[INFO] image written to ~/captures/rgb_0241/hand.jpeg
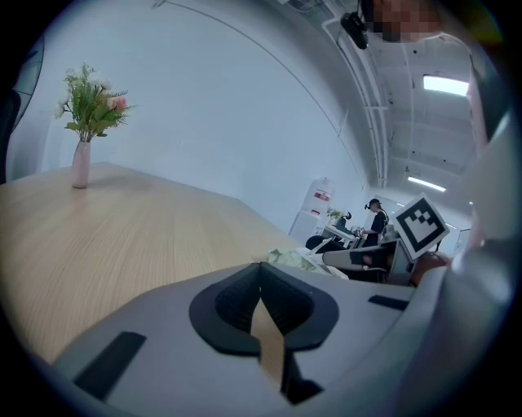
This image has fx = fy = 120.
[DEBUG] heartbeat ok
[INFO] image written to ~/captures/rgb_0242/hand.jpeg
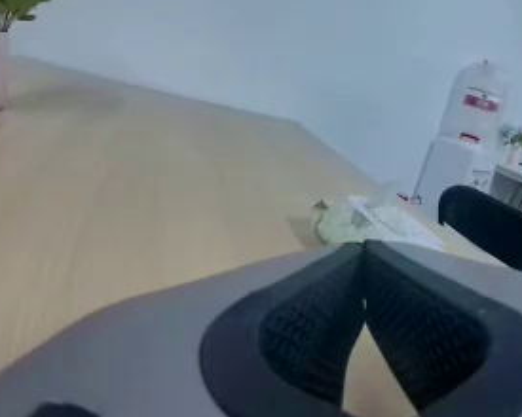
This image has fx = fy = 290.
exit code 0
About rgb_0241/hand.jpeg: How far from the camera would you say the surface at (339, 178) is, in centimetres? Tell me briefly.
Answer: Estimated at 186.0 cm.
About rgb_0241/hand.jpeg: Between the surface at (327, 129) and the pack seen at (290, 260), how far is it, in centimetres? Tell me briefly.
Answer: Roughly 177.3 cm.
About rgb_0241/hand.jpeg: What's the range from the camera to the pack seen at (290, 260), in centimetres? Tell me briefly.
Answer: It's roughly 22.2 cm from the lens.
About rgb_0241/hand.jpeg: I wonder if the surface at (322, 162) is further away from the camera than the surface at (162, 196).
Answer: Yes
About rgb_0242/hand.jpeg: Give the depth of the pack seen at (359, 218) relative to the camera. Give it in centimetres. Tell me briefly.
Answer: The pack seen at (359, 218) sits about 31.7 cm away.
